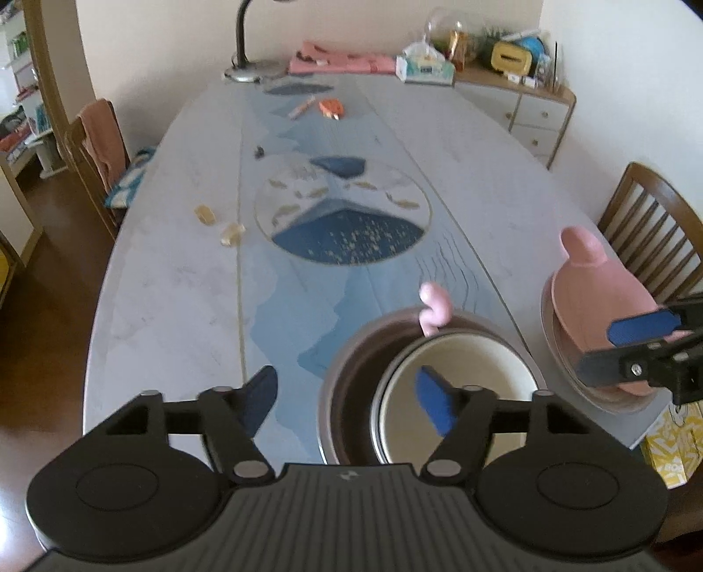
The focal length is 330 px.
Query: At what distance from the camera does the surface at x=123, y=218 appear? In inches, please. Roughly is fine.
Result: 35 inches from the camera.
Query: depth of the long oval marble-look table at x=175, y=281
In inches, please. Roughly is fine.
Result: Looks like 14 inches.
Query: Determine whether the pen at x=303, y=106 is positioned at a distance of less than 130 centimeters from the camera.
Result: yes
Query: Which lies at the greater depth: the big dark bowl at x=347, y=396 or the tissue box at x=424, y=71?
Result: The tissue box is deeper.
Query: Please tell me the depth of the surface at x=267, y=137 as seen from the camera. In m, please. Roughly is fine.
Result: It's roughly 0.57 meters from the lens.
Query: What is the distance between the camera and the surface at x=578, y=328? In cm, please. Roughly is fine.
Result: I'd say 31 centimeters.
